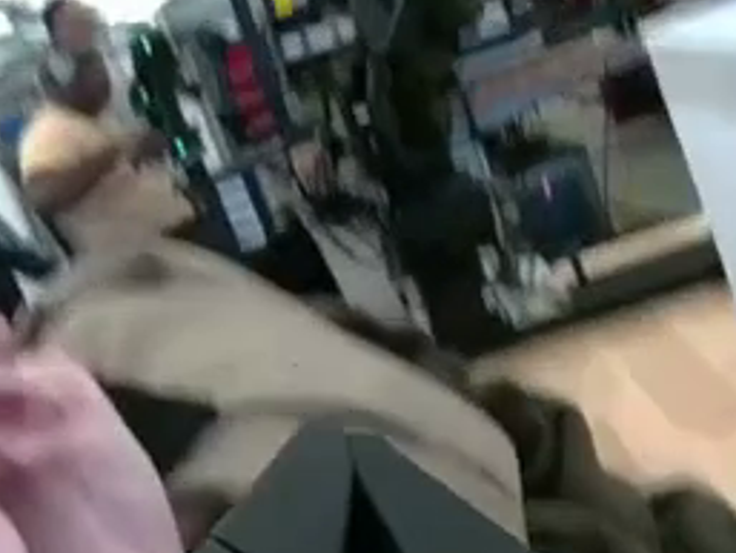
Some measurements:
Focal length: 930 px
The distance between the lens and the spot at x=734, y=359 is 60.3 cm.
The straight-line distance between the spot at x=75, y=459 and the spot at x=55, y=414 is 1.4 cm.
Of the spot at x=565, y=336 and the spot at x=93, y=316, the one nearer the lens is the spot at x=93, y=316.
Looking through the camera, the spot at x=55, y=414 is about 23.2 cm away.
